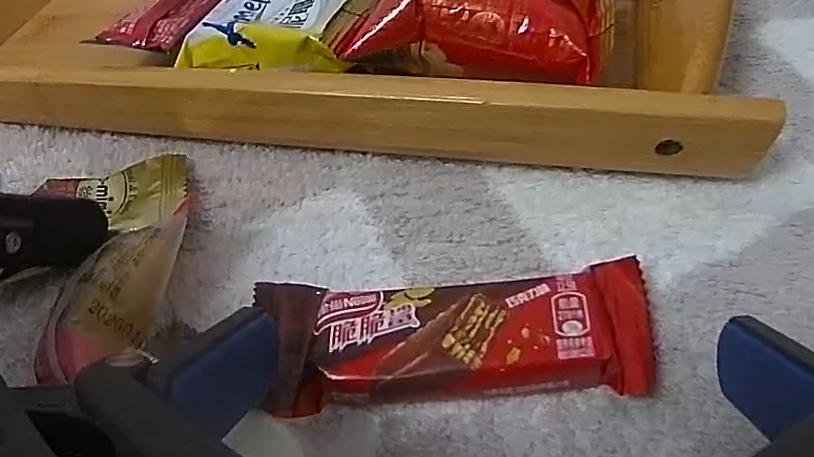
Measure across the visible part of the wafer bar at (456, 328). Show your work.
Actual size ≈ 2.6 cm
Edge pixels: (453, 287), (461, 398)
Size in pixels = √((461 − 453)² + (398 − 287)²) = 111 px
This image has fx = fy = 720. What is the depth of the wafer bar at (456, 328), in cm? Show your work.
Distance from the camera = focal length × actual size ÷ size in pixels = 720 × 2.6 ÷ 111 = 16.9 cm
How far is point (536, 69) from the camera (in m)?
0.209
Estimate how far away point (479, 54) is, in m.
0.213
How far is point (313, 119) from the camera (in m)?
0.214
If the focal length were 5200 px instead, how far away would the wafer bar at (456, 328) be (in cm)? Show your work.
Distance from the camera = focal length × actual size ÷ size in pixels = 5200 × 2.6 ÷ 111 = 121.8 cm
